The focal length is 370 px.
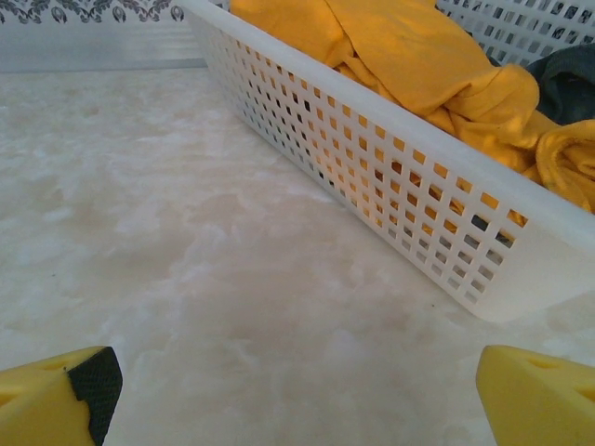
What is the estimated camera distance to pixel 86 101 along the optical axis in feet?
1.100

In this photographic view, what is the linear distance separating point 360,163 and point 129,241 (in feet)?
0.480

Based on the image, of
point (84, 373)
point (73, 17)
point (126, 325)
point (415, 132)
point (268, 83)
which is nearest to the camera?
point (84, 373)

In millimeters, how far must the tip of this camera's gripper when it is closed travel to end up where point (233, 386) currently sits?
89

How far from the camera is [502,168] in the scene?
0.111m

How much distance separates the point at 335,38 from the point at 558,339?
204mm

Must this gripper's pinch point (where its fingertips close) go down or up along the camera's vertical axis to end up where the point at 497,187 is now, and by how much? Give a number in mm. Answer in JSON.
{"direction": "up", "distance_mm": 47}

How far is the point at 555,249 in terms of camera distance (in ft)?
0.389

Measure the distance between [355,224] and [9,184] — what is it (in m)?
0.245

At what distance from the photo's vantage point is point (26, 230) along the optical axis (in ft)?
0.748

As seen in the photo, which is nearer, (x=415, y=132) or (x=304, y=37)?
(x=415, y=132)

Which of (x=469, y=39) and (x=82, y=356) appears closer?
(x=82, y=356)

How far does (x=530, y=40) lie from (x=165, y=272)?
31.3 cm

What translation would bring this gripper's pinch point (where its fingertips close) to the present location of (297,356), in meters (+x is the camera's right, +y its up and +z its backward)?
(-0.001, -0.028, -0.085)

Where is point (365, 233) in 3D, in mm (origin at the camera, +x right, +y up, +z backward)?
(43, -4, -233)

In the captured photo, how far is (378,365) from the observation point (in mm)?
176

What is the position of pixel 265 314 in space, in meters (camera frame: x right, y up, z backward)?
(-0.017, -0.046, -0.193)

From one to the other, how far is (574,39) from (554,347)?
21.8 cm

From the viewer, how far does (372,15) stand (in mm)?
221

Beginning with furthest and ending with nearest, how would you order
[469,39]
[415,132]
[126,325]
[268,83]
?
[469,39], [268,83], [126,325], [415,132]

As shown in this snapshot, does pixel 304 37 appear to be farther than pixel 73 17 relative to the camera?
No

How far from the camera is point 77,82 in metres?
0.361

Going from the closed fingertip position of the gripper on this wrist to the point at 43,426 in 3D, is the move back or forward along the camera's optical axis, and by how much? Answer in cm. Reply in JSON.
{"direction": "back", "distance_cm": 2.6}

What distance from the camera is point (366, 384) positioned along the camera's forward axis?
17.0 cm

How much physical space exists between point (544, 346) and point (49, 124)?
391 mm

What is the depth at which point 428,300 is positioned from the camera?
0.201 meters

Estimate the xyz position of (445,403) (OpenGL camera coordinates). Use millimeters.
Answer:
(67, -80, -165)
